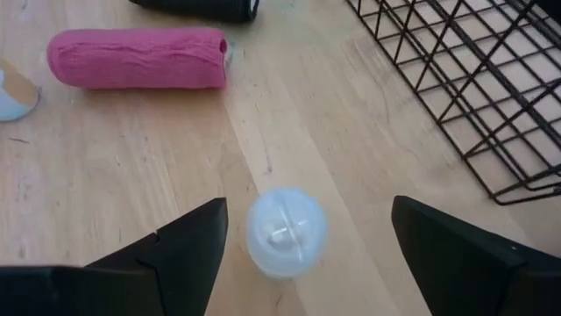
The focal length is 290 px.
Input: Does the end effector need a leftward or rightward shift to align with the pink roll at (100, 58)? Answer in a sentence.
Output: To bring the tool in line with the pink roll at (100, 58), nudge it left.
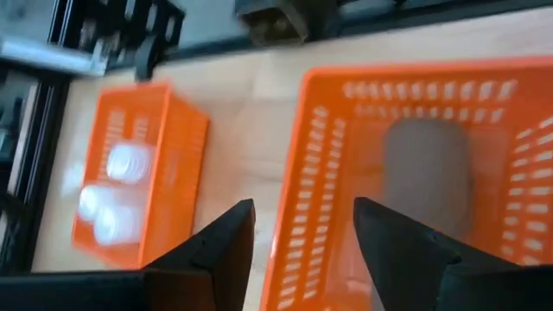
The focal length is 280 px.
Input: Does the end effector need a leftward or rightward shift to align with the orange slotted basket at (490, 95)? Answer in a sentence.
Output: To bring the tool in line with the orange slotted basket at (490, 95), nudge it right.
